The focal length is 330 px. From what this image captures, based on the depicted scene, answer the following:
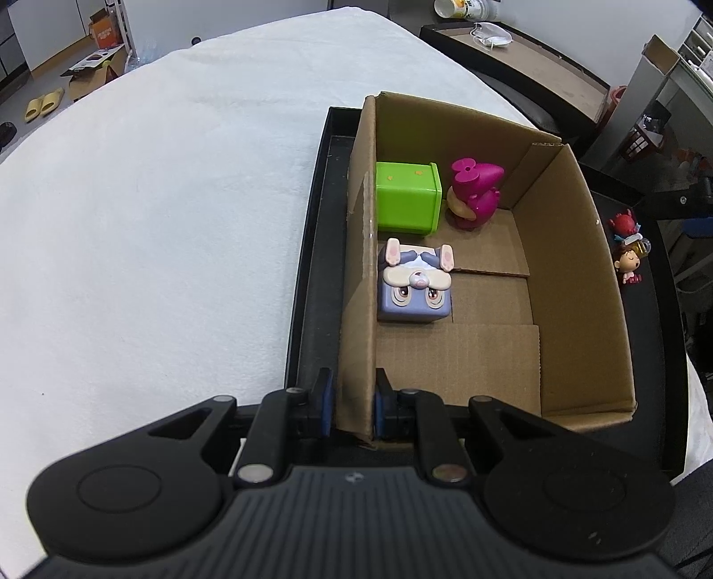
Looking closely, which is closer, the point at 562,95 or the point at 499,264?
the point at 499,264

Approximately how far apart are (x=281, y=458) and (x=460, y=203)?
0.21m

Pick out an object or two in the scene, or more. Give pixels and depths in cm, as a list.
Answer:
- purple bunny cube (417, 283): 18.8 cm
- tray (312, 250): 23.7 cm
- green cube (408, 198): 20.2 cm
- white bed (156, 201): 24.6 cm
- cardboard box (575, 250): 18.2 cm
- magenta toy (475, 192): 20.8 cm

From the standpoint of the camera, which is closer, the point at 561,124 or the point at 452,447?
the point at 452,447

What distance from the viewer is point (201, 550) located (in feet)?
0.12

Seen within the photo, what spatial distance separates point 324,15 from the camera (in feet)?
1.35

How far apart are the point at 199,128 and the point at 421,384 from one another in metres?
0.32

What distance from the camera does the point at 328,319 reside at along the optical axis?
0.721 feet

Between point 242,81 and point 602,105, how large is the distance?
2.272 feet

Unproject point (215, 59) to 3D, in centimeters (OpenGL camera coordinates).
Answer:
(-18.7, 32.5, -34.0)

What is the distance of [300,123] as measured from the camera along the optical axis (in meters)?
0.29

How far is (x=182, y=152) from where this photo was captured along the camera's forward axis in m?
0.27

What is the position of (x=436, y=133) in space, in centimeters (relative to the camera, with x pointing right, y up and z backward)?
(5.7, 11.0, -19.8)

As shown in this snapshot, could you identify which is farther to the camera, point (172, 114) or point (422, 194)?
point (172, 114)

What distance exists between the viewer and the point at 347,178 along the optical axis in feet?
0.88

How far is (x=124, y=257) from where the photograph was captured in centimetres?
22.4

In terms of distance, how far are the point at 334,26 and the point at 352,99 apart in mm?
228

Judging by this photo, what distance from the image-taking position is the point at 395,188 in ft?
0.65
